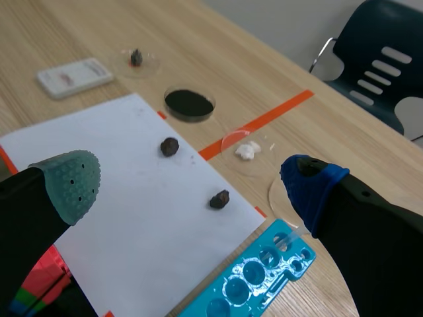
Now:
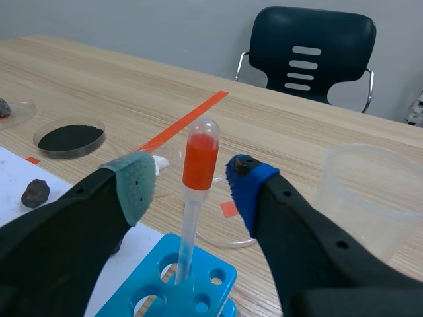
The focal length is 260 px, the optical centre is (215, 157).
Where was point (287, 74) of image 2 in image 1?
[365, 72]
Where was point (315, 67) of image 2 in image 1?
[397, 74]
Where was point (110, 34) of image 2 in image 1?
out of view
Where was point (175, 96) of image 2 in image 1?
[269, 83]
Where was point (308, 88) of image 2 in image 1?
[380, 91]
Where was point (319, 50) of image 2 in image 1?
[409, 58]
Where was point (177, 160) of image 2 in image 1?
[266, 149]
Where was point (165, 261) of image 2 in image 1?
[276, 235]
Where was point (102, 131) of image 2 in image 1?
[212, 105]
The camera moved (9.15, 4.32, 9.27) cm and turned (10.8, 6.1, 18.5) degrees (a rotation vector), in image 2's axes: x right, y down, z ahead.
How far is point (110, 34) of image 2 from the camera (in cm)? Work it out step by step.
Same point in image 1: out of view, so can't triangulate
Estimated depth: about 111.7 cm
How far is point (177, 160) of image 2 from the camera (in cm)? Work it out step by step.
Same point in image 1: (266, 149)
Lens distortion: small
Corrected for the turn = (266, 149) rotated by (-10.8, -6.1, -18.5) degrees = (241, 186)
Disparity in x = 241 - 177 = 64 px
Pixels from centre = 241 - 215 = 26 px
Depth = (focal length * move right - pixels from centre * move ahead) / disparity = (260 * 9.15 - 26 * 9.27) / 64 = (2379 - 241.02) / 64 = 2137.98 / 64 = 33.4 cm
